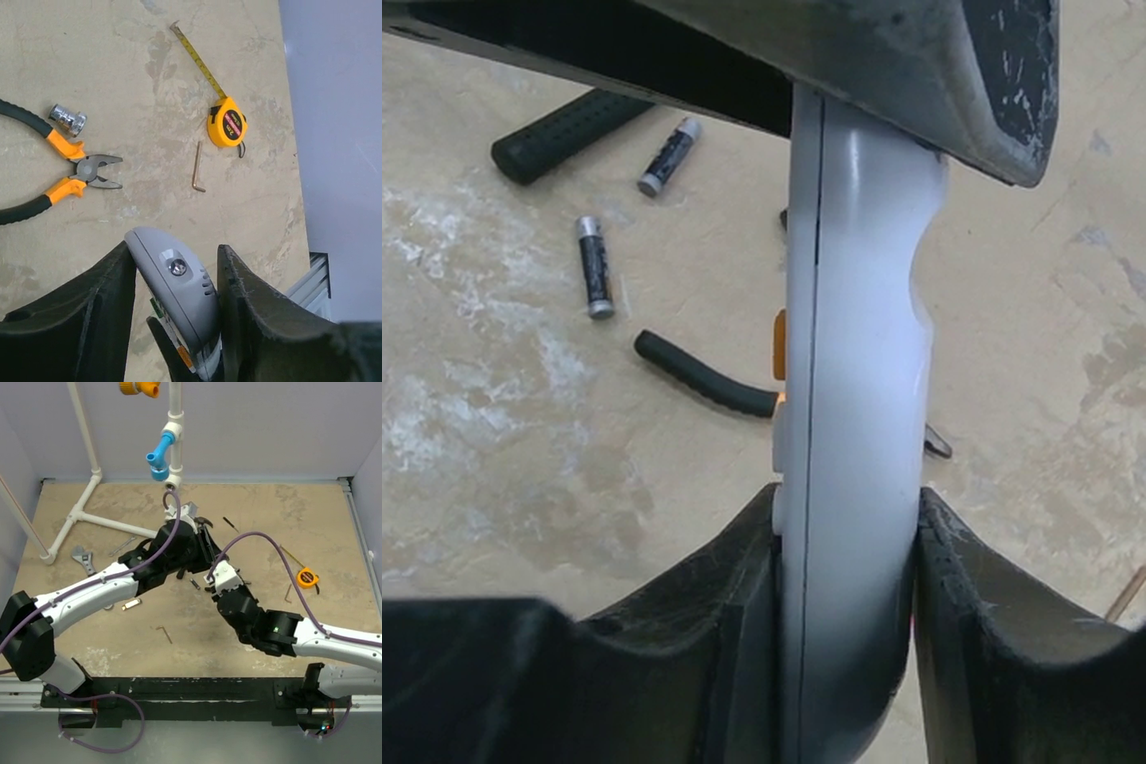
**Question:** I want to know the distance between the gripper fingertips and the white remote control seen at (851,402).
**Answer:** About 0.05 metres

